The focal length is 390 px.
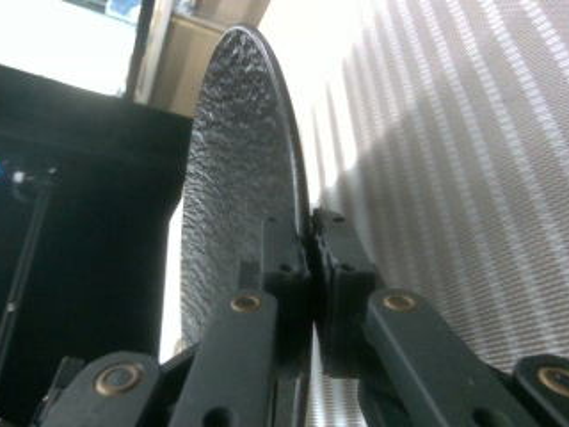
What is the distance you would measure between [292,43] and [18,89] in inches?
57.17

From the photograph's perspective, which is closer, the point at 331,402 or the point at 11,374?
the point at 331,402

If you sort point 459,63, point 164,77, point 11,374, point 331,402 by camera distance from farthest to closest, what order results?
point 164,77 → point 11,374 → point 331,402 → point 459,63

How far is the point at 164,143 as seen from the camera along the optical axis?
5.194 feet

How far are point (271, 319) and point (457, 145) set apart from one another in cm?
14.9

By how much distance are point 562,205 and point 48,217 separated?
1.744 m

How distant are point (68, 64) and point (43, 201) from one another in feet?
1.968

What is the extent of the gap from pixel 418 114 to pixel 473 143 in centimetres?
4.1

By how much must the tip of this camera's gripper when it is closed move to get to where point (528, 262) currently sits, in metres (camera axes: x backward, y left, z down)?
(-0.032, -0.085, 0.009)

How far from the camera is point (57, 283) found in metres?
1.506

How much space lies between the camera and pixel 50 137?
4.790 feet

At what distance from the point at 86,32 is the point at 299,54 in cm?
163.8

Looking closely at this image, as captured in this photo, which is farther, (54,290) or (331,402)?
(54,290)

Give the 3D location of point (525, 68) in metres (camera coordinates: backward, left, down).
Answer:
(-0.157, -0.095, -0.058)

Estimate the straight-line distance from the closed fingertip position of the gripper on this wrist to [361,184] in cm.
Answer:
14.1

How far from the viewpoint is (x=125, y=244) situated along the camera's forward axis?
161.5 cm

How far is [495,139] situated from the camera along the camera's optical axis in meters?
0.164

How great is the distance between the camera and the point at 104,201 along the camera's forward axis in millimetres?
1598

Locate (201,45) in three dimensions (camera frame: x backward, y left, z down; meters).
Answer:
(-1.727, 0.375, -0.760)

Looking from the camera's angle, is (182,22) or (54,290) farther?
(182,22)

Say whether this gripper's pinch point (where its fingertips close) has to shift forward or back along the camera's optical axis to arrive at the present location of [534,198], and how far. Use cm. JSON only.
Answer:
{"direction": "forward", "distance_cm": 3.3}

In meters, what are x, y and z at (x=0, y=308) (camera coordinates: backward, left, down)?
(-1.444, 1.107, 0.372)

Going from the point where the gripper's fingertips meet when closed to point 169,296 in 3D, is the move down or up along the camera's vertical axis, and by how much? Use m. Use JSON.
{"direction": "down", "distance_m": 0.154}

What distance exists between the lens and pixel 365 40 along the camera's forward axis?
10.37 inches

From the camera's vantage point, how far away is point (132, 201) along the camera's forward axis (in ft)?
5.381

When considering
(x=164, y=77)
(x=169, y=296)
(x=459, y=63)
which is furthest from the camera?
(x=164, y=77)

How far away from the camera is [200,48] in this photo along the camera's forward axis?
5.712 feet
